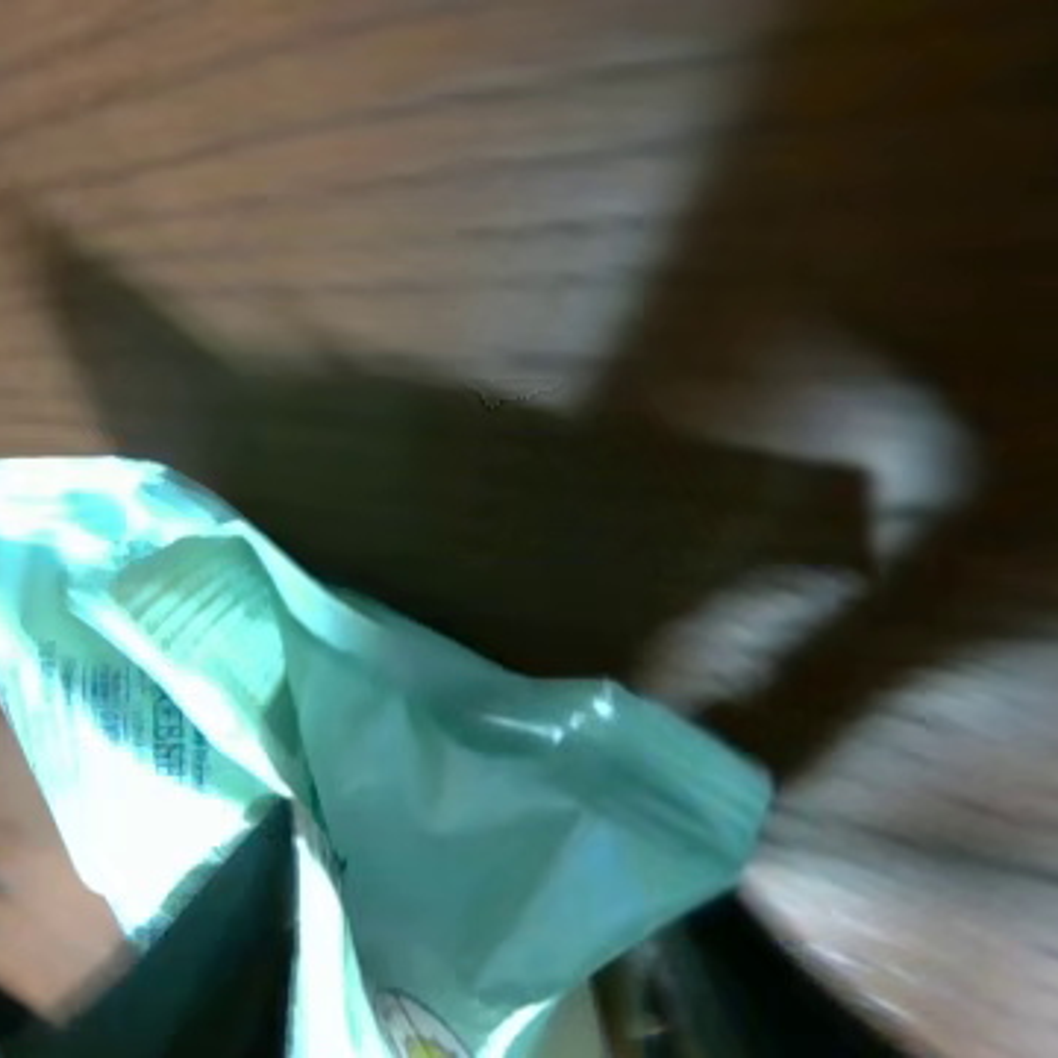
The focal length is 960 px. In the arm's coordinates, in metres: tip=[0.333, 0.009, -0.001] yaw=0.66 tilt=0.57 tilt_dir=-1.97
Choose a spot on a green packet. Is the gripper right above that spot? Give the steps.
Green packet: pixel (524, 812)
Spot straight below the gripper: (507, 774)
Error right in the image ≈ 0.008 m
Error up in the image ≈ 0.018 m, after correcting for the viewing angle (in raw pixels, the point is below the landing spot)
Image right, in the arm's axes = (cos(yaw), sin(yaw)) = (cos(0.66), sin(0.66)) = (0.790, 0.613)
Image up, in the arm's axes = (-sin(yaw), cos(yaw)) = (-0.613, 0.790)
Move = error right * image right + error up * image up = 0.008 * (0.790, 0.613) + 0.018 * (-0.613, 0.790) = (-0.005, 0.019) m
Goal = tip + move = (0.333, 0.009) + (-0.005, 0.019) = (0.328, 0.028) m
Distance to move = sqrt((-0.005)^2 + 0.019^2) = 0.01965 m
Lined up (within 0.02 m)? 0.01965 < 0.02, so yes
